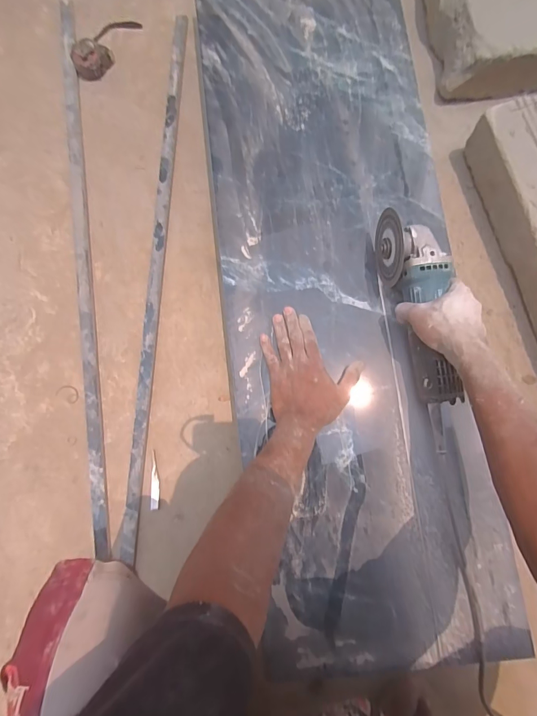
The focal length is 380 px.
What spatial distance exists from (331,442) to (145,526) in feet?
1.182

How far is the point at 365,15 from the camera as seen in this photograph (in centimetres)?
65.8

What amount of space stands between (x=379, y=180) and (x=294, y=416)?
402 mm

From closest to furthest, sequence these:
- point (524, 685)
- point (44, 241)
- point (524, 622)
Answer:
point (524, 622), point (524, 685), point (44, 241)

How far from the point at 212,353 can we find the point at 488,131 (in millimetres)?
599

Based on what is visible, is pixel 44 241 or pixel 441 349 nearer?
pixel 441 349

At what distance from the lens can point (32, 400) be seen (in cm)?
70.7

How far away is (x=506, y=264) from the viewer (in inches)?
26.77

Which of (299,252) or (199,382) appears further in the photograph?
(199,382)

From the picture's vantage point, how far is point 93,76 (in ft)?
2.577

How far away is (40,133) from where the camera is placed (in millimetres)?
786

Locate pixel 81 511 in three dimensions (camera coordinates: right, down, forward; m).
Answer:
(-0.326, 0.267, 0.669)

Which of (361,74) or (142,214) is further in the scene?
(142,214)

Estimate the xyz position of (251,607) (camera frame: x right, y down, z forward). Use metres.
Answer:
(-0.013, 0.193, 0.297)

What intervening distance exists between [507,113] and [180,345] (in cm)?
66.9

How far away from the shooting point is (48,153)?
783mm

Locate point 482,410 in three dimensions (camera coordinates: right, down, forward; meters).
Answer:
(0.227, 0.055, 0.408)

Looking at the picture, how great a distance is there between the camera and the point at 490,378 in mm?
412

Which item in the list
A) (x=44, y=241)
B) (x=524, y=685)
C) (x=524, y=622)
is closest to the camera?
(x=524, y=622)

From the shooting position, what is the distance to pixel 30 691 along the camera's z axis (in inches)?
10.51

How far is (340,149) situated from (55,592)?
2.222 feet

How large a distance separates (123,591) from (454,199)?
78.2cm

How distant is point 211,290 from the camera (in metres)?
0.722
